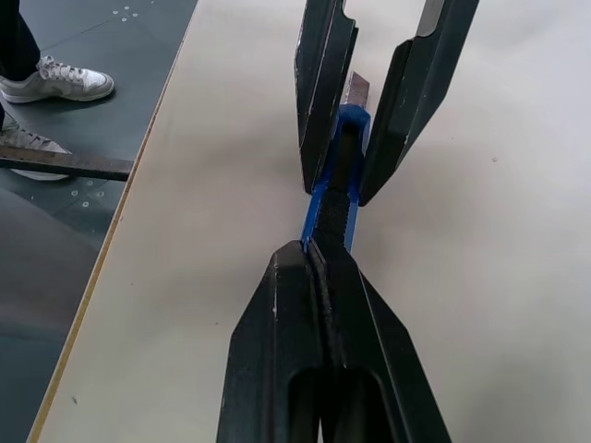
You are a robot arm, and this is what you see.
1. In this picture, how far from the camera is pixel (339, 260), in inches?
Roughly 3 in.
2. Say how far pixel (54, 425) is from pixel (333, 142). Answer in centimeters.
That's roughly 11 cm.
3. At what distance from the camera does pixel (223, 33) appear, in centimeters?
The camera is 15 cm from pixel (223, 33).
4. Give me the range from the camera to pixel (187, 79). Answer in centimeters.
Around 14 cm.
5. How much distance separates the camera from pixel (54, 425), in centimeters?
Roughly 8 cm.
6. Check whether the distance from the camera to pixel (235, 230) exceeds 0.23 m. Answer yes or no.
No
